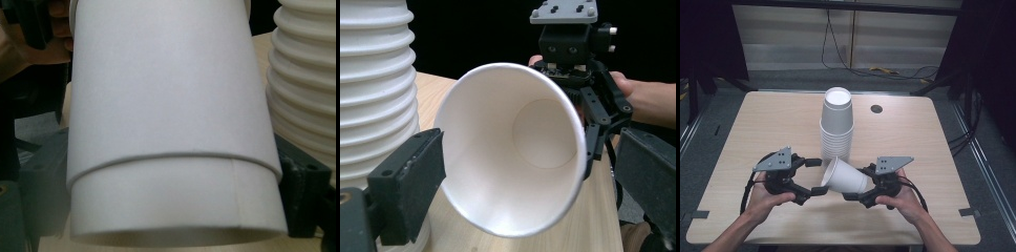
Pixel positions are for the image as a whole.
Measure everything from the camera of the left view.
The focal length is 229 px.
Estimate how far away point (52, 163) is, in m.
0.069
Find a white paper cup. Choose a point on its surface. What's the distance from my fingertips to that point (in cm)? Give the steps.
Where the fingertips would meet: pixel (159, 139), depth ≈ 11.2 cm
White paper cup: pixel (171, 130), depth ≈ 5.5 cm
Ahead = object depth − fingertip depth = 5.5 − 11.2 = -5.7 cm
Right of the fingertips ≈ -0.2 cm
Down from the fingertips ≈ -0.5 cm
Straight-line distance = √(ahead² + right² + down²) = √((-5.7)² + (-0.2)² + (-0.5)²) = 5.7 cm
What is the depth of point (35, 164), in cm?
7.0
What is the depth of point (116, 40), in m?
0.065
